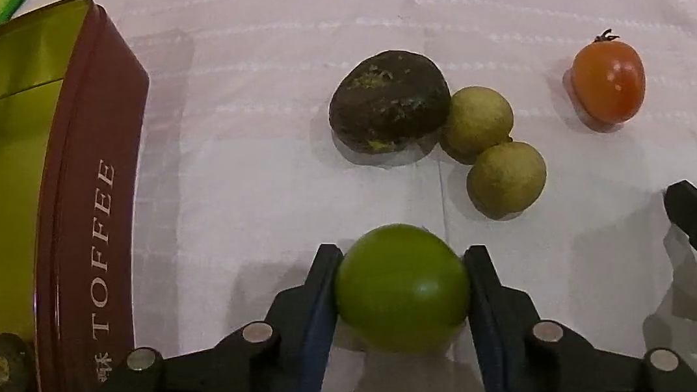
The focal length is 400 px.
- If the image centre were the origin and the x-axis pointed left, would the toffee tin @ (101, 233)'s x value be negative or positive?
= positive
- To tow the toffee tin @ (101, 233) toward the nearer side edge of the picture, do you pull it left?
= yes
